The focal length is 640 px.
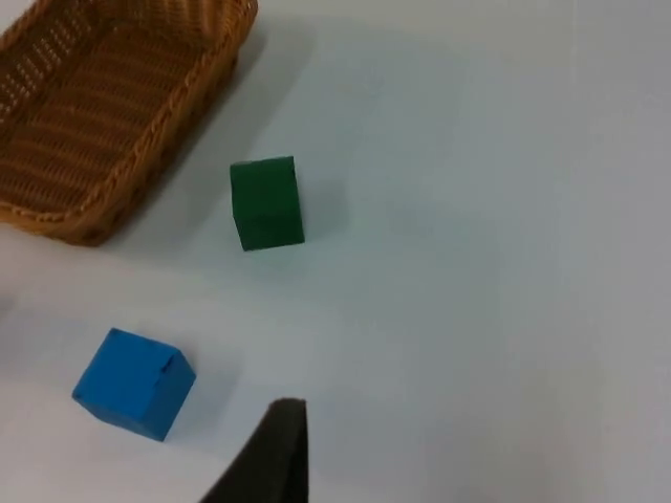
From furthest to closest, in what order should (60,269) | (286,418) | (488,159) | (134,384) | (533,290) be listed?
(488,159) > (60,269) > (533,290) > (134,384) > (286,418)

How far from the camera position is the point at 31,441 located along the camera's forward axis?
16.72 inches

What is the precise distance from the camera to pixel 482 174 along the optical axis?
0.52 meters

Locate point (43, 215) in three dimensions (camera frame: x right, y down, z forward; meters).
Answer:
(-0.198, -0.037, 0.439)

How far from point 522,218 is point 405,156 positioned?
11.0 cm

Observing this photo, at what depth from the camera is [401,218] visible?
19.85 inches

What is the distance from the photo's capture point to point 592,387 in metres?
0.42

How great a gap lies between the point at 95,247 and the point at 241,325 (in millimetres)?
140

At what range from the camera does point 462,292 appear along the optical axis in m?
0.47

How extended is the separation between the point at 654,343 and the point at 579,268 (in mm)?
72

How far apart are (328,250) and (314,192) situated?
2.35 inches

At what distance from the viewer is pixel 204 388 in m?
0.44

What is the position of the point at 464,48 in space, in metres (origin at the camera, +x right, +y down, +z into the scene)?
(0.123, -0.208, 0.606)

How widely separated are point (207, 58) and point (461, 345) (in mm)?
304

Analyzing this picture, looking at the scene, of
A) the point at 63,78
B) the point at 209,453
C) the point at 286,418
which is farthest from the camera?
the point at 63,78

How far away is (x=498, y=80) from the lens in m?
0.58

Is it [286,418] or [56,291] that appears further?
[56,291]

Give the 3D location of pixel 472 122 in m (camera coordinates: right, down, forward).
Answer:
(0.119, -0.128, 0.555)

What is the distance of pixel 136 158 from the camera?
0.47 m

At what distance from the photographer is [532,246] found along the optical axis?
1.588ft

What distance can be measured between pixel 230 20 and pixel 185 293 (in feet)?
0.87
